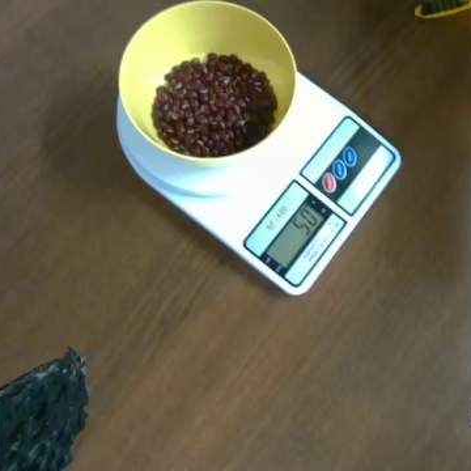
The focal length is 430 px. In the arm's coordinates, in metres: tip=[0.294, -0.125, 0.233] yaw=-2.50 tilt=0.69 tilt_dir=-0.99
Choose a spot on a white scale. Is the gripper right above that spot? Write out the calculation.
White scale: at (281, 204)
Spot straight below the gripper: (273, 351)
Offset right in the picture ≈ 0.004 m
Offset up in the picture ≈ 0.113 m
Picture right, in the arm's axes = (cos(yaw), sin(yaw)) = (cos(-2.50), sin(-2.50)) = (-0.801, -0.598)
Picture up, in the arm's axes = (-sin(yaw), cos(yaw)) = (0.598, -0.801)
Move = offset right * picture right + offset up * picture up = 0.004 * (-0.801, -0.598) + 0.113 * (0.598, -0.801) = (0.064, -0.093) m
Goal = tip + move = (0.294, -0.125) + (0.064, -0.093) = (0.358, -0.218) m
Distance to move = sqrt(0.064^2 + (-0.093)^2) = 0.113 m
Lined up (within 0.02 m)? 0.113 >= 0.02, so no
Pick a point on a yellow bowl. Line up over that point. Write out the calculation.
Yellow bowl: at (198, 28)
Spot straight below the gripper: (273, 351)
Offset right in the picture ≈ -0.061 m
Offset up in the picture ≈ 0.234 m
Picture right, in the arm's axes = (cos(yaw), sin(yaw)) = (cos(-2.50), sin(-2.50)) = (-0.801, -0.598)
Picture up, in the arm's axes = (-sin(yaw), cos(yaw)) = (0.598, -0.801)
Move = offset right * picture right + offset up * picture up = -0.061 * (-0.801, -0.598) + 0.234 * (0.598, -0.801) = (0.189, -0.151) m
Goal = tip + move = (0.294, -0.125) + (0.189, -0.151) = (0.483, -0.276) m
Distance to move = sqrt(0.189^2 + (-0.151)^2) = 0.242 m
Lined up to begin with (within 0.02 m)? 0.242 >= 0.02, so no
